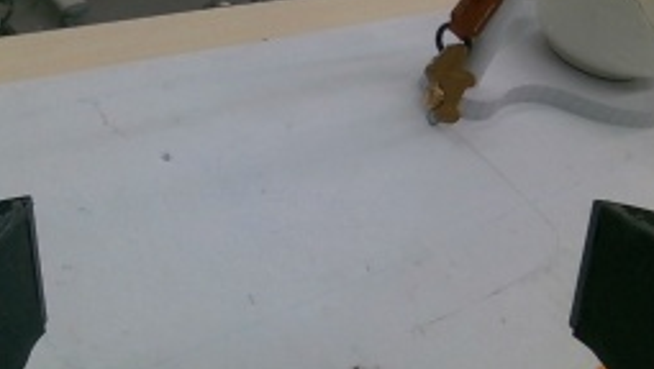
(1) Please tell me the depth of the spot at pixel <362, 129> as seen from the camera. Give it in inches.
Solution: approximately 14.6 inches
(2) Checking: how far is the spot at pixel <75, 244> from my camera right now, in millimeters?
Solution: approximately 255 millimeters
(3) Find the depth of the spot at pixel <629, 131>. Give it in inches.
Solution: approximately 17.6 inches
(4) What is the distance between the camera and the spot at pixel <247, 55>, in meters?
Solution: approximately 0.400 meters
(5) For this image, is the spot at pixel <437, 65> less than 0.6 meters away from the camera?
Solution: yes
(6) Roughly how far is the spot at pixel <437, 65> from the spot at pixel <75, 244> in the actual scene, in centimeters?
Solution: approximately 26.6 centimeters
